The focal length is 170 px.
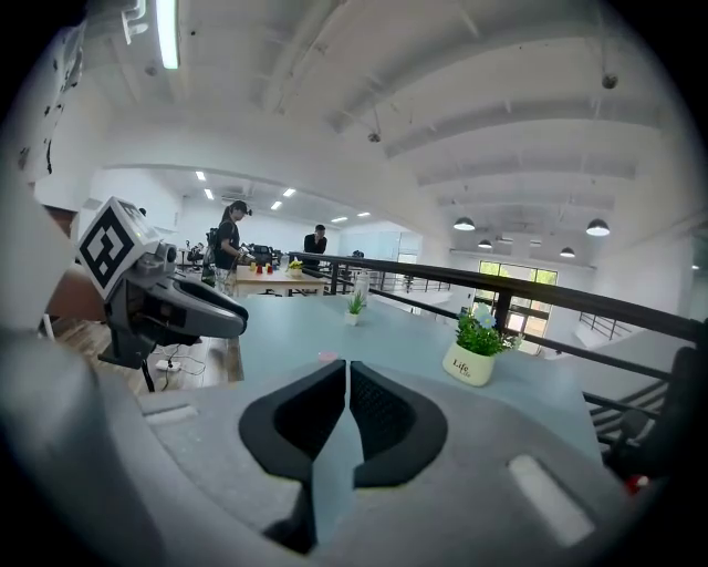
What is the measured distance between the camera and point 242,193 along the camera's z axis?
15.870 ft

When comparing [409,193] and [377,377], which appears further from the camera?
[409,193]

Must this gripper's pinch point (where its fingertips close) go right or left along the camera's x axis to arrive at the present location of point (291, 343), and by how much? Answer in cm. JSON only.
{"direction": "left", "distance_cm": 15.5}

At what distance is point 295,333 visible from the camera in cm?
49.9

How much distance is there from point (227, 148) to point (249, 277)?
92.29 inches

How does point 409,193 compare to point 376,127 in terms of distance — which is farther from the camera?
point 409,193

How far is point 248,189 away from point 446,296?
792.7 centimetres

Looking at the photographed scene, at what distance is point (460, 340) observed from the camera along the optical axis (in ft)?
1.164

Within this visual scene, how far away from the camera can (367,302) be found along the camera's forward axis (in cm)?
98.2

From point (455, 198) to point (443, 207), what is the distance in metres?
0.599

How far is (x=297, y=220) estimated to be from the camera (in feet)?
18.689

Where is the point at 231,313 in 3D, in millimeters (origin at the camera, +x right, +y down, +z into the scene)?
(-120, 33, 149)

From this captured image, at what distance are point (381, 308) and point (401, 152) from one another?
151.43 inches

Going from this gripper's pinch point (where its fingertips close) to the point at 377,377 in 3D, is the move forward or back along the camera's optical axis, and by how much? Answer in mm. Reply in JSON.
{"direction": "back", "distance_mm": 24}

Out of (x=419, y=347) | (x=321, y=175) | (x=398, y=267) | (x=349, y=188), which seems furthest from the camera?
(x=349, y=188)

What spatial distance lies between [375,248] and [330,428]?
5.923 meters

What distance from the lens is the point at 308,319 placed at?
631 mm

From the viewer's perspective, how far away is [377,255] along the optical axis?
18.894ft

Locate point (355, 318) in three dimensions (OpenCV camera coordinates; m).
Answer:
(0.023, 0.138, 0.615)

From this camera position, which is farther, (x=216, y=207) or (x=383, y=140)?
(x=216, y=207)

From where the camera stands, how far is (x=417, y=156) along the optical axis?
10.589 ft

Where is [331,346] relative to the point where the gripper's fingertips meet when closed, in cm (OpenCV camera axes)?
(-4.5, 13.0, 34.9)

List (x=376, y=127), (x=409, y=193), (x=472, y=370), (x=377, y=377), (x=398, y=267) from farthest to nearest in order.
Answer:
(x=409, y=193) → (x=376, y=127) → (x=398, y=267) → (x=472, y=370) → (x=377, y=377)

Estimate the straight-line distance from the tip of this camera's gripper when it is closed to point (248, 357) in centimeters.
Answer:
35.4

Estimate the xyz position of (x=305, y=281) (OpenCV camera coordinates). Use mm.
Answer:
(-401, 3, 1509)

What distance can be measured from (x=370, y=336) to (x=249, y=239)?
5816 mm

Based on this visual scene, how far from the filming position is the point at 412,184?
13.430ft
